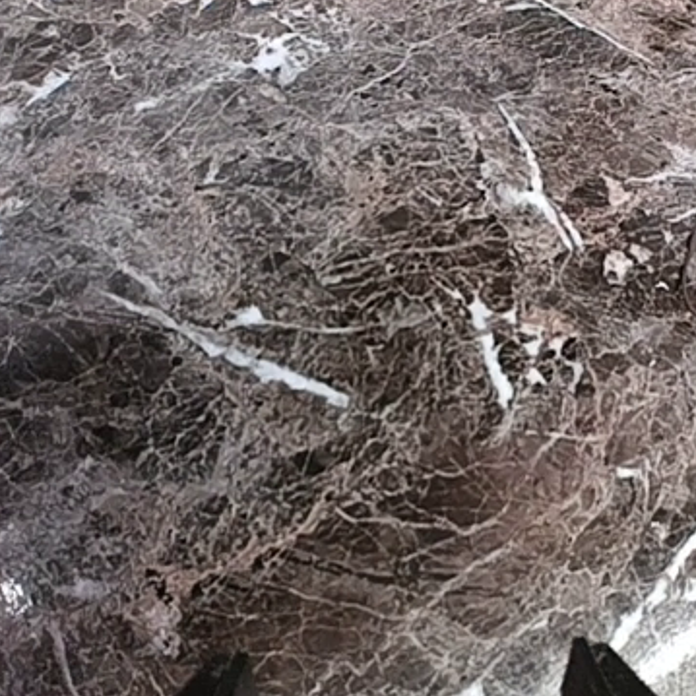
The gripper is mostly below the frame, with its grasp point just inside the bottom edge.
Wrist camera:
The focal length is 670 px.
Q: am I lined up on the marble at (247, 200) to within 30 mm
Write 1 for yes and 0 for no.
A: 0
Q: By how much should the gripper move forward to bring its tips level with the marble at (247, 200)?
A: Moving straight along its axis, the tool tip reaches the level of the marble at (247, 200) after 6.3 in.
